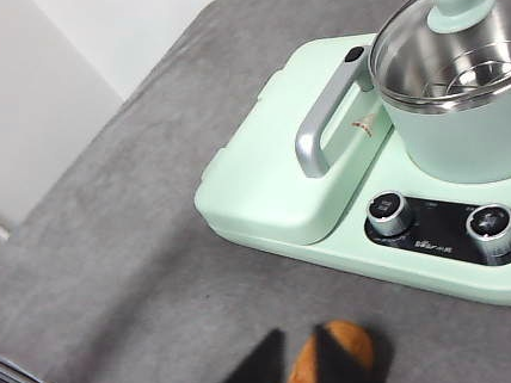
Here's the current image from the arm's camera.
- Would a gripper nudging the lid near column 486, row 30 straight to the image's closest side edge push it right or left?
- right
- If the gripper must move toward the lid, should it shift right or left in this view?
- right
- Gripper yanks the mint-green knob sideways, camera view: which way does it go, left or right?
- left
